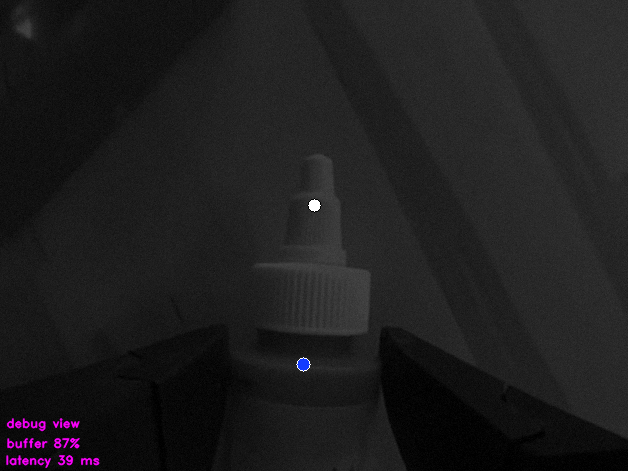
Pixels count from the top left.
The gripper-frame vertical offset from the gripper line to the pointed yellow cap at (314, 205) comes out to 32 mm up.
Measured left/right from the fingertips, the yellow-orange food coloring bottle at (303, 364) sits 3 mm left.
